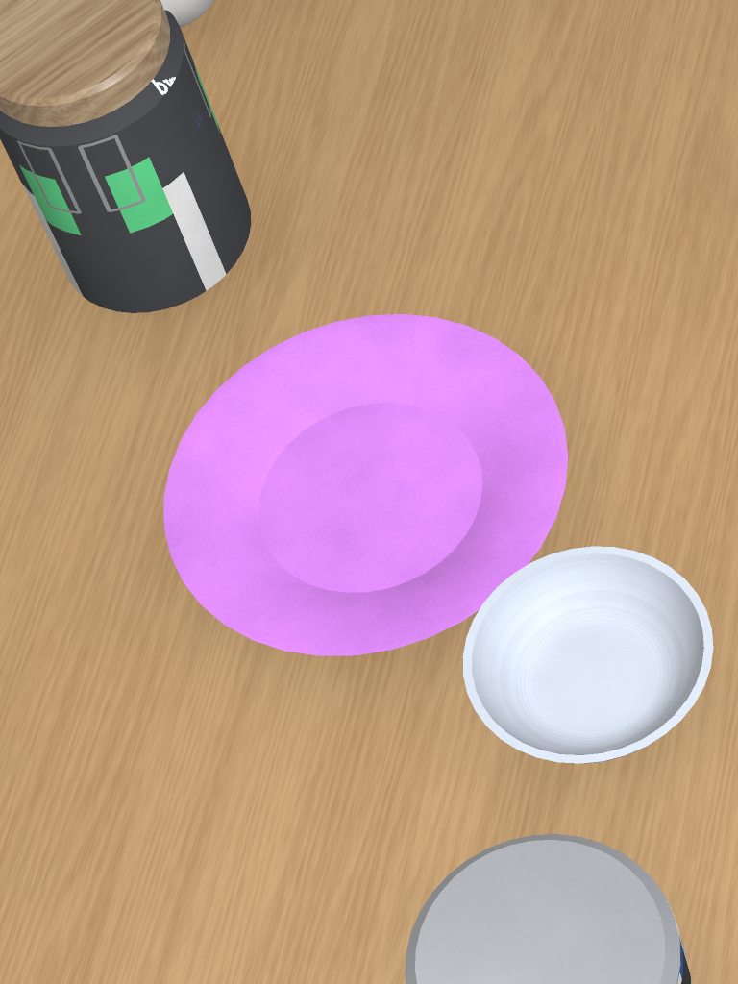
From where the picture was taken, the plate seen at (x=365, y=484) is about 985 millimeters away.
The range from the camera to the bowl seen at (x=587, y=654) is 924 millimeters.
A straight line from the bowl seen at (x=587, y=654) to the plate seen at (x=365, y=484) would be 112 millimeters long.
Along the camera's viewing axis, the surface at (x=586, y=63) is 1084 millimeters out.
In the depth comparison of the surface at (x=195, y=31) and the surface at (x=82, y=622), the closer one is the surface at (x=82, y=622).
From the viewpoint of this photo, the surface at (x=3, y=162) is 1124 millimeters away.
The distance separating the surface at (x=82, y=622) and the surface at (x=3, y=162) is roughly 234 millimeters.
